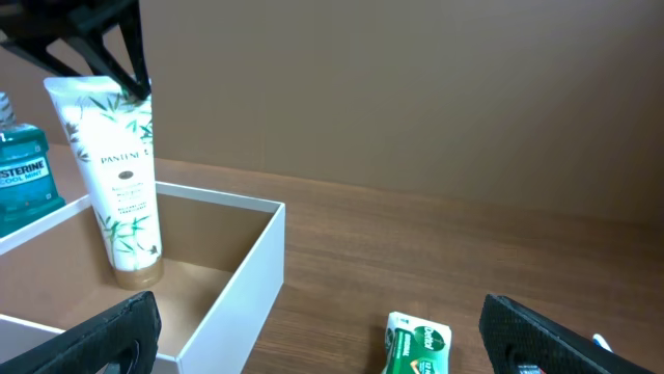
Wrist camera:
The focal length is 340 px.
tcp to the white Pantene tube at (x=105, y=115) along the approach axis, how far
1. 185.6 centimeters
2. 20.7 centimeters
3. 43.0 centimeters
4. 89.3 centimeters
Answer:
2
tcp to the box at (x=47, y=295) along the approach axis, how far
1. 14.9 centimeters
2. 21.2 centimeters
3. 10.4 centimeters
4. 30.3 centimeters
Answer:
1
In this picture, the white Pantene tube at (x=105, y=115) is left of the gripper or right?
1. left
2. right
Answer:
1
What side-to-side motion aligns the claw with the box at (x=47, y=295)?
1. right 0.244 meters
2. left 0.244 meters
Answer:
2
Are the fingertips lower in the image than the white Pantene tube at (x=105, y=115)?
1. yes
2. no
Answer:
1
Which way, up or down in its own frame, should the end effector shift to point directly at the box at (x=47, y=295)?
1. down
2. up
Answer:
1
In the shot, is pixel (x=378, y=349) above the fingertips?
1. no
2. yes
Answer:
1
